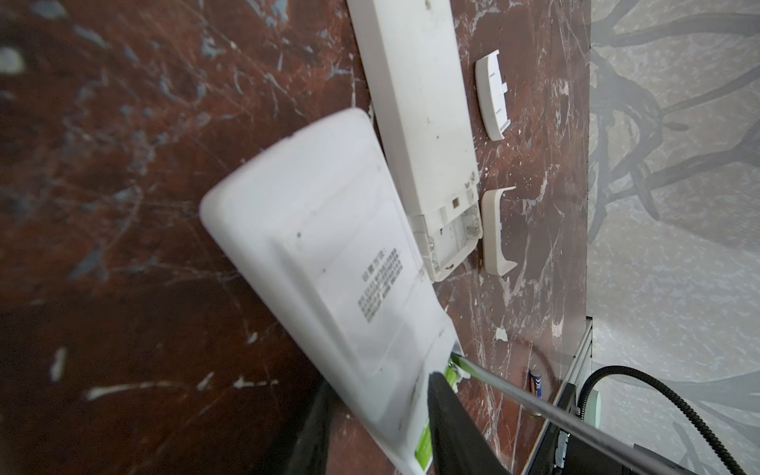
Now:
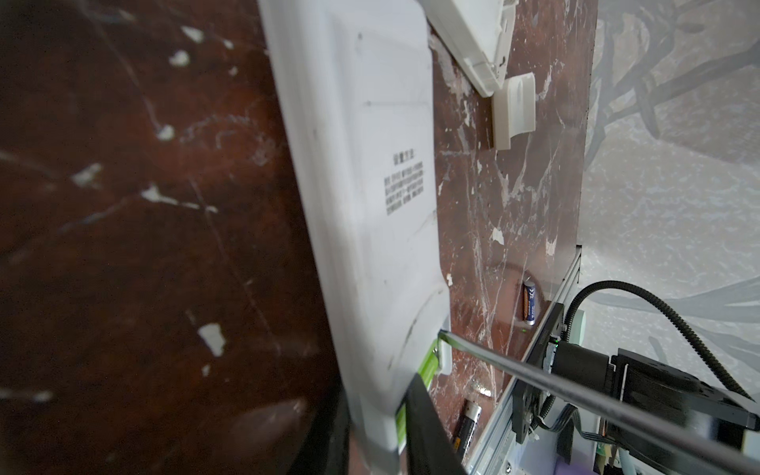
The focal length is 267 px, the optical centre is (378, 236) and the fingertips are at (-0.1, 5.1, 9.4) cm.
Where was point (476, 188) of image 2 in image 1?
[479, 299]
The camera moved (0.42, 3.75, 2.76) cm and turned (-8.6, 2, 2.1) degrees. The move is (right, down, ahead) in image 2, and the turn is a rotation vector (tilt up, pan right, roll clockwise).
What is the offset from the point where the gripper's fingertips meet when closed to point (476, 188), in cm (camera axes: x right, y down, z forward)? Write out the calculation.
Same point in image 1: (479, 299)
Lens distortion: small, but non-square pixels can throw off triangulation
Depth ≈ 16.4 cm
Right of the camera = (x - centre x) × depth / focal length = (476 - 378) × 16.4 / 267 = 6.0 cm
Down from the camera = (y - centre y) × depth / focal length = (188 - 236) × 16.4 / 267 = -2.9 cm
Offset = (right, down, depth) - fingertips = (6.0, -2.9, 16.4) - (-0.1, 5.1, 9.4) = (6.1, -8.0, 7.0) cm
Between the fingers? no
